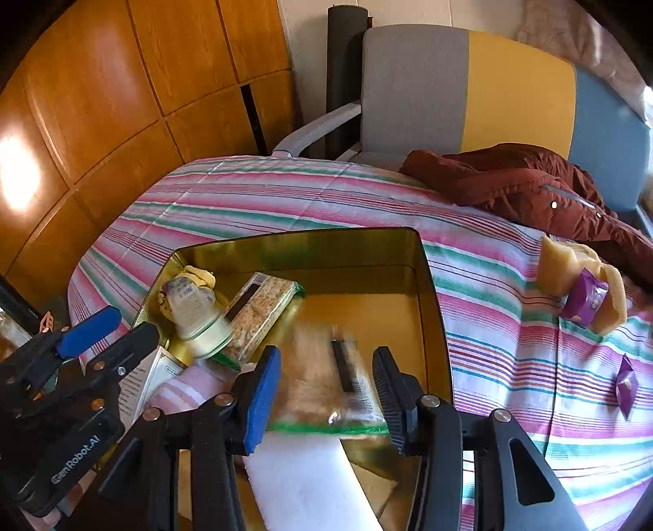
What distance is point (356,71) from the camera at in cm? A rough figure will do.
69
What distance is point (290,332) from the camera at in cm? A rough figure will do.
22
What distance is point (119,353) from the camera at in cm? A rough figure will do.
9
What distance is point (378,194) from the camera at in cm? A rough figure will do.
33
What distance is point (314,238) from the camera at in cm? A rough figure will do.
23
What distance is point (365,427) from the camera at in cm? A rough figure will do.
11
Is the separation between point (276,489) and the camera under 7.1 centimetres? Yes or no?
no
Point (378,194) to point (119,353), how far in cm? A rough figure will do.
34
